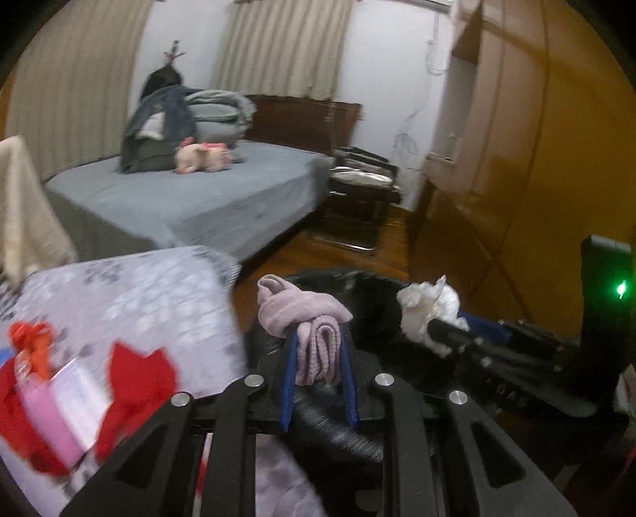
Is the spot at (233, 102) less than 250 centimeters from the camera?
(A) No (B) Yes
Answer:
(B)
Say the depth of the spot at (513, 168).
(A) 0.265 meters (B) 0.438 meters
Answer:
(B)
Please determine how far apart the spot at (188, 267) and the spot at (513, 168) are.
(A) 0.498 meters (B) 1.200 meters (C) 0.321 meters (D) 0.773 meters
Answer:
(D)
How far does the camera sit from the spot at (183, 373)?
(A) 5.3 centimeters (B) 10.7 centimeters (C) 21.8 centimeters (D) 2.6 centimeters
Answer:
(C)
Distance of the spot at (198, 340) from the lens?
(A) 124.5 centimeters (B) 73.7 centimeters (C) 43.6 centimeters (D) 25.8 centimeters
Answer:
(D)
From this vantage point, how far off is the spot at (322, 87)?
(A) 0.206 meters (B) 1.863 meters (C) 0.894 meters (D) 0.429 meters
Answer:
(B)
